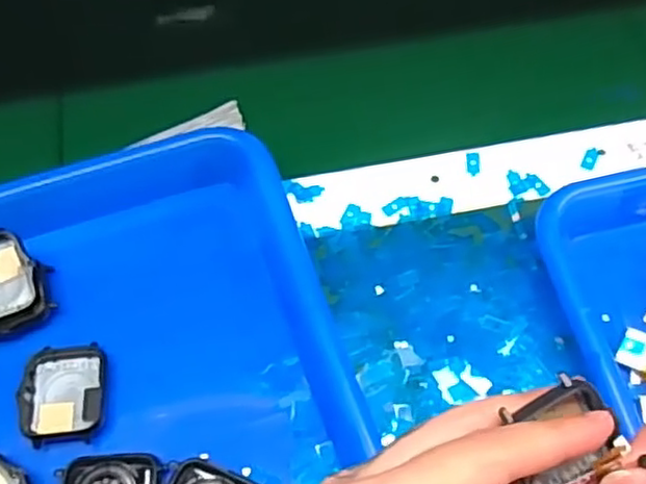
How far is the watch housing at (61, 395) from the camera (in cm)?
32.6
